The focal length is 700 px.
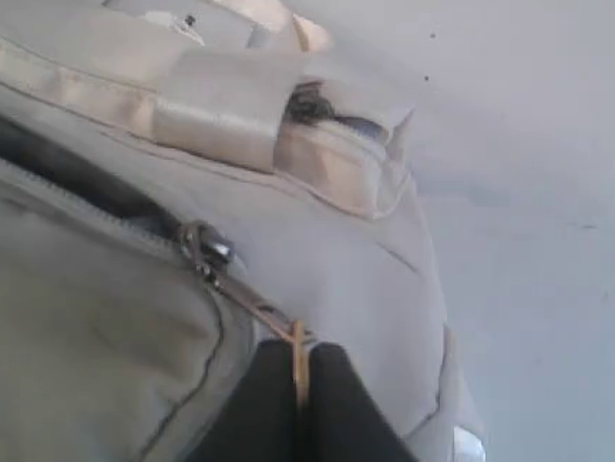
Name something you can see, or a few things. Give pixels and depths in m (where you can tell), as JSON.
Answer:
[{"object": "bare table", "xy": [590, 111], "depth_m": 0.340}, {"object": "slider", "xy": [202, 248]}]

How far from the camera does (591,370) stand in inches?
13.02

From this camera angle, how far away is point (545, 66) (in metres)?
0.34

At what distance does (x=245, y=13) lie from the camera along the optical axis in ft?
1.17

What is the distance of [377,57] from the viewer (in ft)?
1.15

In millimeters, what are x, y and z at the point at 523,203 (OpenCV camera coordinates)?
(104, -13, 338)

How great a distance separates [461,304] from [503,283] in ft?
0.07

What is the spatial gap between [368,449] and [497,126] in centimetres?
28.2

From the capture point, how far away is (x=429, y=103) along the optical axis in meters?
0.35

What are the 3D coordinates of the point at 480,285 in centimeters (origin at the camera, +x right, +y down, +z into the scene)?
(8.2, 2.6, 33.6)

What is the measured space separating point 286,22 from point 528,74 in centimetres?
12.2

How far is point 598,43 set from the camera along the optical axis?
0.34 m

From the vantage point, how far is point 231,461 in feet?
0.27

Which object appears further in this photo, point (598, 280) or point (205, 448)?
point (598, 280)

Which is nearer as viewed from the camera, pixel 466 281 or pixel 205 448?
pixel 205 448

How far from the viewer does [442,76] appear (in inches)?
13.66

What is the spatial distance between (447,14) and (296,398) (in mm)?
293
